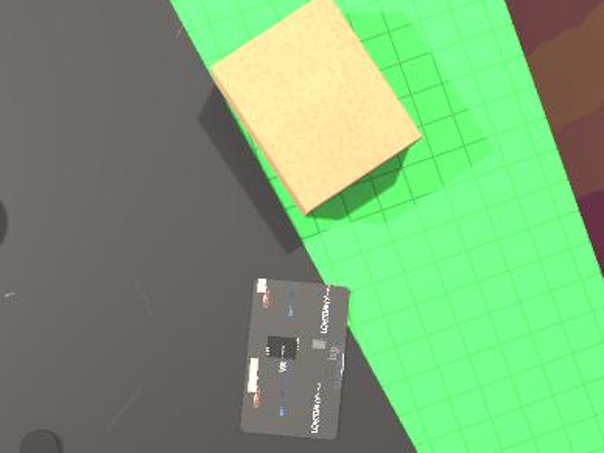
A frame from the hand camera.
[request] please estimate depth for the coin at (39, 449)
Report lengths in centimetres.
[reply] 32.8 cm
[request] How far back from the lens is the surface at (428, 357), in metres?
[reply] 0.345 m
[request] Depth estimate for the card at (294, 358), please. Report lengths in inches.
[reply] 13.4 in
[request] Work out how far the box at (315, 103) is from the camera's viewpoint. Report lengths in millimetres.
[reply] 318 mm
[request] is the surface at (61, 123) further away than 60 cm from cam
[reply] no
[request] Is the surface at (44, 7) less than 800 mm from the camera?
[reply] yes
